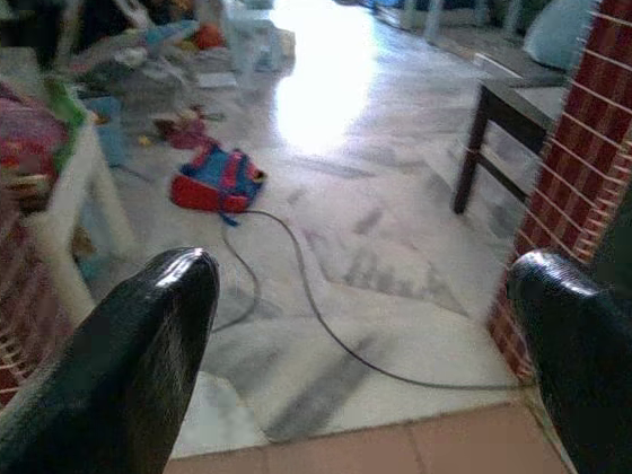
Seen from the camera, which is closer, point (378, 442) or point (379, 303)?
point (378, 442)

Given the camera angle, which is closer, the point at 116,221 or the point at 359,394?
the point at 359,394

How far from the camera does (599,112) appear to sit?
0.648 m

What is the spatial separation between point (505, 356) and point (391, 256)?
0.397m

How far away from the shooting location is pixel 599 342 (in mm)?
69

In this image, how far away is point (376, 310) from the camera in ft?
3.623

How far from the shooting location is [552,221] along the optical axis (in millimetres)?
787

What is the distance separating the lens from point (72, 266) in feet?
2.783

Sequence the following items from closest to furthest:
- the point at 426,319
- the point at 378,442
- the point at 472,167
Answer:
the point at 378,442 < the point at 426,319 < the point at 472,167

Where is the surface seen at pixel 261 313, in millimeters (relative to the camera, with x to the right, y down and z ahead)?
(-132, 183, 1104)

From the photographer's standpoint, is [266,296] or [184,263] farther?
[266,296]

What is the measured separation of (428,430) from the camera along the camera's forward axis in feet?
2.867

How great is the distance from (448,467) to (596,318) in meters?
0.878

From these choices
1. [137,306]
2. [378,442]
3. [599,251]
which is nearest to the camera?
[137,306]

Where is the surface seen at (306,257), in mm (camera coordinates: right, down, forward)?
(-27, 57, 1255)

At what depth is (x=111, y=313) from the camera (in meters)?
0.070

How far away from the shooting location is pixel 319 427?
88.3 centimetres

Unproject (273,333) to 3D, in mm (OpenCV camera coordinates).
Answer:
(-98, 221, 1055)

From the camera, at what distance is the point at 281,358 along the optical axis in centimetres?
100.2

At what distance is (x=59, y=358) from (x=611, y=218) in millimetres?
773

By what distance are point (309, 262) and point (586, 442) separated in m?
1.172

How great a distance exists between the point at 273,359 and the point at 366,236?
48.5cm

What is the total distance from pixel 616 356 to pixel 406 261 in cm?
119.4
